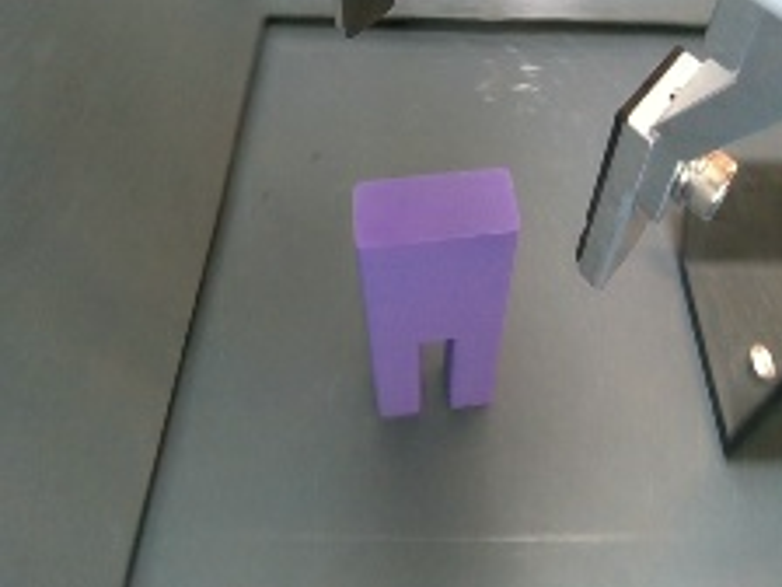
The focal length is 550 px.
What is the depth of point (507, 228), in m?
0.174
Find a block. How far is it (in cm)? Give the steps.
Position in the image: (434, 256)
Edge pixels: (364, 300), (506, 285)
Apparent size = sqrt((506 - 364)^2 + (300 - 285)^2) = 143 px
Real size ≈ 5.0 cm
Distance from the camera = focal length * real size / apparent size = 550 * 5.0 / 143 = 19.2 cm
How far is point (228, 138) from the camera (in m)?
0.313
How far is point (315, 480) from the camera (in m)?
0.235
